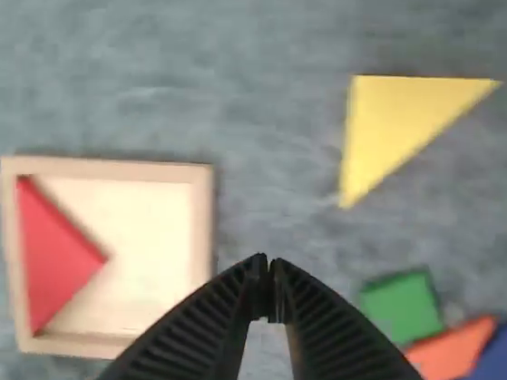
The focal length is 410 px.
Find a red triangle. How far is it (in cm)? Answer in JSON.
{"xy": [61, 259], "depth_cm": 24.8}
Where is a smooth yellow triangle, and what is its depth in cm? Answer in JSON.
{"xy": [395, 112], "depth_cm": 20.2}
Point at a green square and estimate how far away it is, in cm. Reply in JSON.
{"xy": [400, 303], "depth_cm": 23.4}
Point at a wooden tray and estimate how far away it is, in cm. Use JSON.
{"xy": [146, 211], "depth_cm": 24.4}
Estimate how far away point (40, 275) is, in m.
0.252
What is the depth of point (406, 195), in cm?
22.7
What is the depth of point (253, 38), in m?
0.217
